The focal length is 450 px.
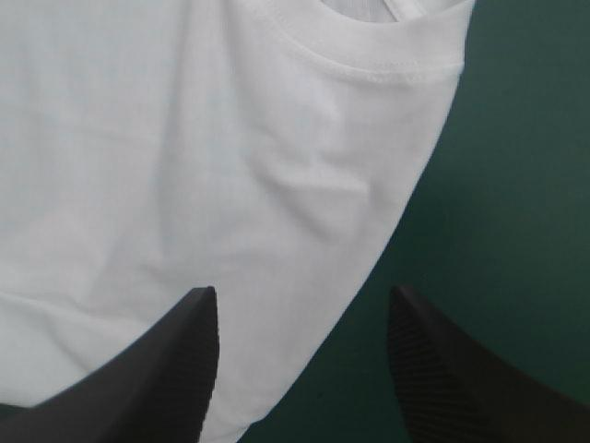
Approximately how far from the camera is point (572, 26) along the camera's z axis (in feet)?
0.582

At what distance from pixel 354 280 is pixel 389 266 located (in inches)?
0.67

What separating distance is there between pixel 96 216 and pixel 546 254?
20.6 cm

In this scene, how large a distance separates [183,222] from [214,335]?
0.108 metres

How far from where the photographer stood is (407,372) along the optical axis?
10.3 centimetres

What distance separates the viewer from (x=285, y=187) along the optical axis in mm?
207

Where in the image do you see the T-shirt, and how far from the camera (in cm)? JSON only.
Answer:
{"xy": [185, 157], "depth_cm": 21.3}

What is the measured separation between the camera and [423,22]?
7.22 inches

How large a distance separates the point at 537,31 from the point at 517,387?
0.155 m

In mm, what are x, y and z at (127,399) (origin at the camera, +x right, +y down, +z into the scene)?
(-26, 31, 71)

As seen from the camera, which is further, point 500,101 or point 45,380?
point 45,380

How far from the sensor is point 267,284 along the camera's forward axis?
0.707ft

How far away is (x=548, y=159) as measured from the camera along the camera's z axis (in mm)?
185

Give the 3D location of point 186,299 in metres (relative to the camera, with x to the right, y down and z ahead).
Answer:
(-0.026, 0.024, 0.110)

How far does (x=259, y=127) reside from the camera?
0.206 meters

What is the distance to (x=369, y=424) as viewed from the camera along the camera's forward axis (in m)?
0.215
